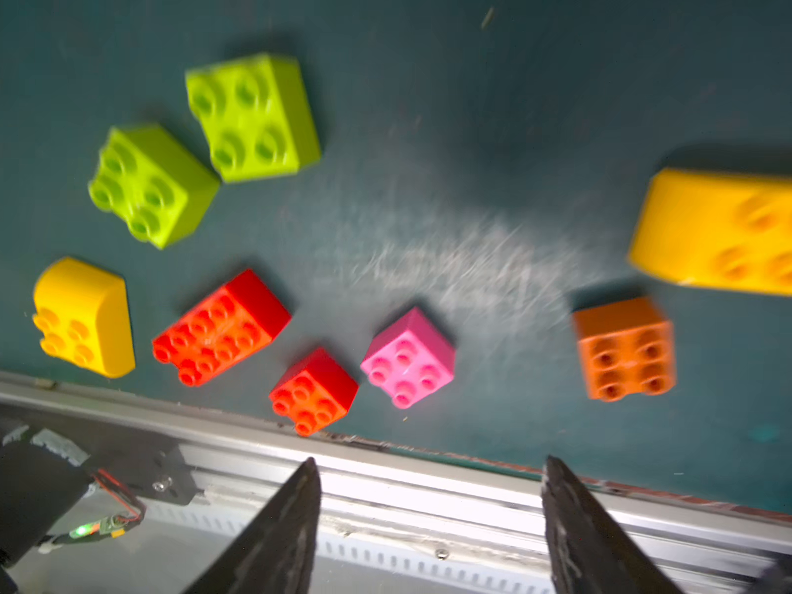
(1) to point at the rail how must the gripper move in left right and up down
Answer in cm. A rough figure will do.
Solution: 1 centimetre to the right, then 12 centimetres down
(2) Along the approach direction, how far is the pink square past the fingertips in cm? A rough figure will do.
Solution: 6 centimetres
(3) Approach-axis distance from fingertips to the rail, please. Answer in cm. A rough figure will do.
Solution: 8 centimetres
